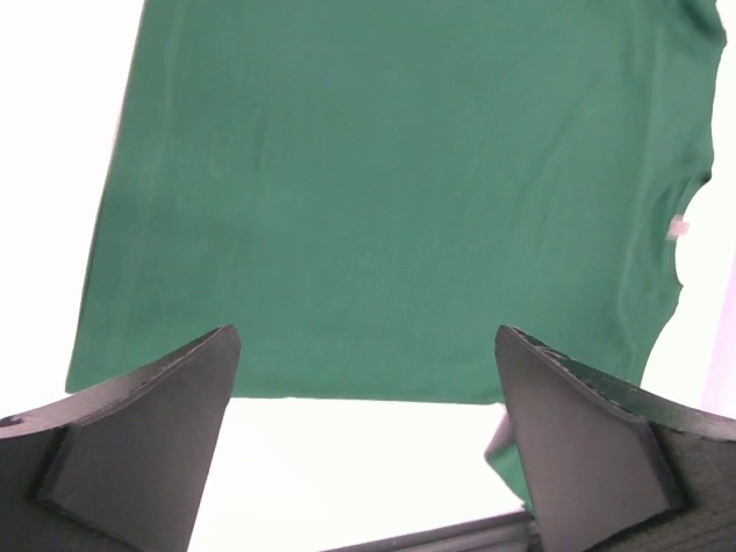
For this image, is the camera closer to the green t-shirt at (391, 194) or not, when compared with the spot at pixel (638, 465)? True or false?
false
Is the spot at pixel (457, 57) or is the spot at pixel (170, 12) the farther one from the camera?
Depth comparison of the spot at pixel (457, 57) and the spot at pixel (170, 12): the farther is the spot at pixel (457, 57).
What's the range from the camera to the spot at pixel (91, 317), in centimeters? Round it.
The spot at pixel (91, 317) sits 25 cm from the camera.
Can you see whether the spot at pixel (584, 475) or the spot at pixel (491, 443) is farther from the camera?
Measured from the camera, the farther of the spot at pixel (584, 475) and the spot at pixel (491, 443) is the spot at pixel (491, 443).
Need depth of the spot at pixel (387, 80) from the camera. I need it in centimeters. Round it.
Measured from the camera, the spot at pixel (387, 80) is 33 cm away.
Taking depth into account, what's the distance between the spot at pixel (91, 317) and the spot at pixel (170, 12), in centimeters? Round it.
The distance from the spot at pixel (91, 317) to the spot at pixel (170, 12) is 18 cm.
